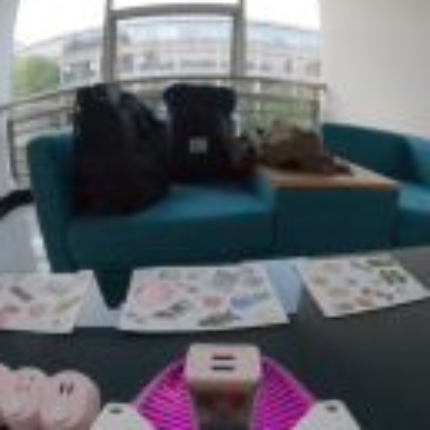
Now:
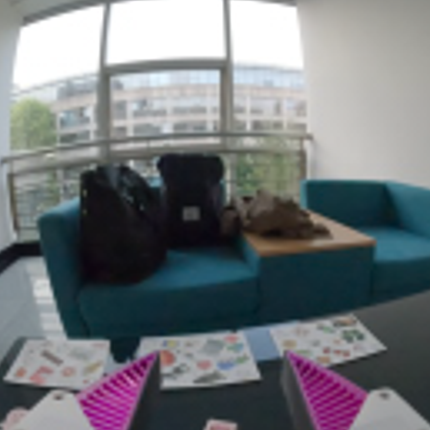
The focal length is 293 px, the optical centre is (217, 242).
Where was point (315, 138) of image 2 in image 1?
[329, 88]
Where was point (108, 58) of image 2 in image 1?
[115, 4]
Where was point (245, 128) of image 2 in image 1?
[256, 74]
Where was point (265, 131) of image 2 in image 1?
[276, 81]
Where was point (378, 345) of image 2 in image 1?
[422, 290]
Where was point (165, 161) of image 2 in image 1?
[171, 91]
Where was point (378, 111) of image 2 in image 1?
[398, 64]
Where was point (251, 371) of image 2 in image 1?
[275, 312]
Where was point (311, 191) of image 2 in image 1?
[328, 134]
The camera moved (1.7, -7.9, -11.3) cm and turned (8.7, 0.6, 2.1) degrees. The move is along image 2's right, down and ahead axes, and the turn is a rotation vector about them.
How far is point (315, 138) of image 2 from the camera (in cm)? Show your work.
Match in image 1: (329, 88)
Lens distortion: too large to triangulate
Depth by eye ≈ 258.7 cm
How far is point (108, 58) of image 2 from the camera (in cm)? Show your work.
Match in image 1: (115, 4)
Lens distortion: too large to triangulate
Depth by eye ≈ 239.7 cm
